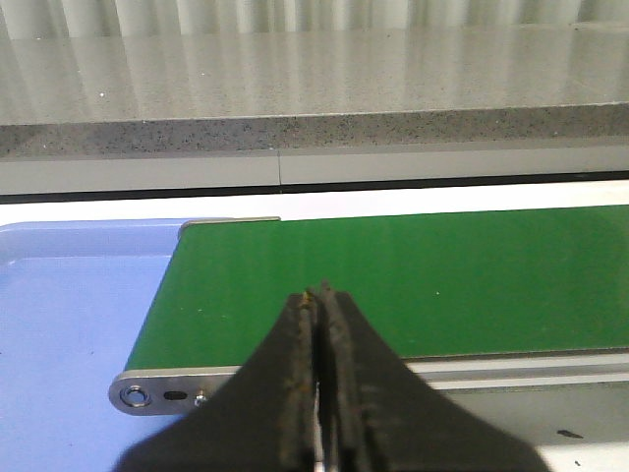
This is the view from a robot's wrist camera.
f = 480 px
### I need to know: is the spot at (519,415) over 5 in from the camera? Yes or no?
Yes

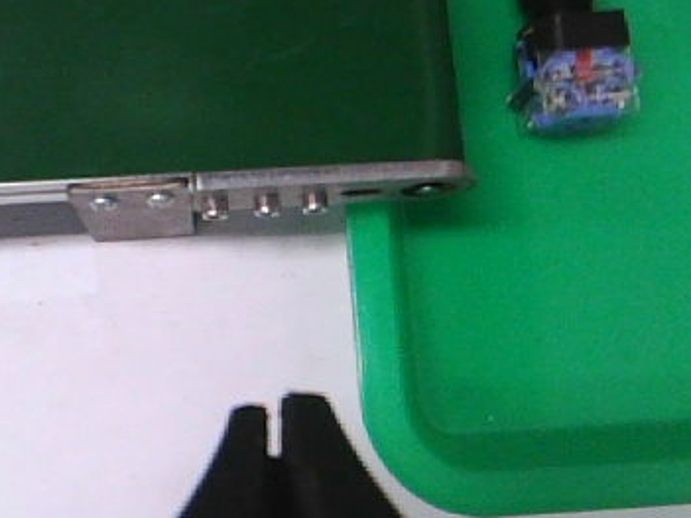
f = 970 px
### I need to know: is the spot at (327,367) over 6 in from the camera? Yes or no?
Yes

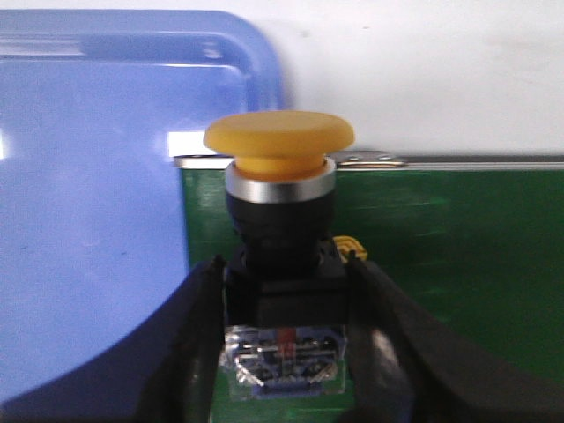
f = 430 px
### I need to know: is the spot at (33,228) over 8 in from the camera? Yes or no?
Yes

